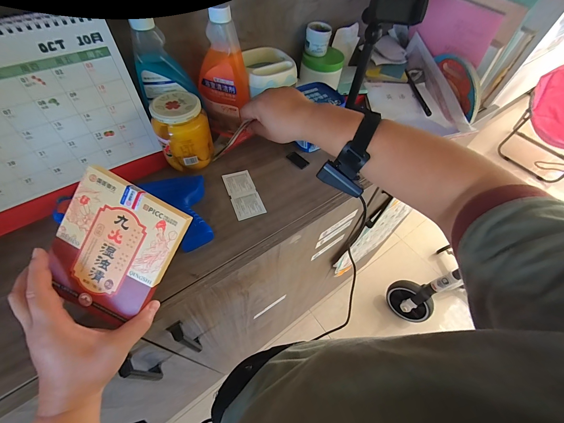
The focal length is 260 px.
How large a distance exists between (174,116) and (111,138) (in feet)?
0.34

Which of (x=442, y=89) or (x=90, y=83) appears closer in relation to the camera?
(x=90, y=83)

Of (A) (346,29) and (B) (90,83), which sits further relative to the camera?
(A) (346,29)

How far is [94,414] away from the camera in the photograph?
25.5 cm

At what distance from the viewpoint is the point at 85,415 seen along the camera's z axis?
0.25 metres

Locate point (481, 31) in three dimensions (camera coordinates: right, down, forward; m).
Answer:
(0.386, -0.348, 0.497)

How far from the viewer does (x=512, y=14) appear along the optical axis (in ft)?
1.53

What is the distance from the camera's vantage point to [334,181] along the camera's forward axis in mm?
376

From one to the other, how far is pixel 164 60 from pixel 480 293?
0.48m

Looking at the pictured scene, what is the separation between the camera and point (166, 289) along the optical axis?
0.34 meters

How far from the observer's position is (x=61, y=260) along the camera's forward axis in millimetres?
273

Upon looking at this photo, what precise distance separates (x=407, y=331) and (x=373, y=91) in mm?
1292

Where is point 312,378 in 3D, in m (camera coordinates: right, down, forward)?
(0.029, 0.156, 0.241)

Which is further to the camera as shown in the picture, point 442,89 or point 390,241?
point 390,241

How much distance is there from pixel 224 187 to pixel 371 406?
0.36 meters

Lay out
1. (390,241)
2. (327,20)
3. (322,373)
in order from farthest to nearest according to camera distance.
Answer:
(390,241) → (327,20) → (322,373)

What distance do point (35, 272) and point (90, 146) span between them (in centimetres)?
20.2

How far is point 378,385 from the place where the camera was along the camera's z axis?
19.8cm

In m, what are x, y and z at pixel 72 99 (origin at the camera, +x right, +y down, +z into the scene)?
(-0.271, -0.144, 0.332)

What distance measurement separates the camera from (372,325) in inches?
62.20

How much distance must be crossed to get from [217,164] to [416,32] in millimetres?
590

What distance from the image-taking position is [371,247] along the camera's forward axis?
103.3 centimetres

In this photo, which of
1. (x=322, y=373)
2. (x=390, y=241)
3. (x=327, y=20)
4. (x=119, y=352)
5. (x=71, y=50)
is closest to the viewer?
(x=322, y=373)
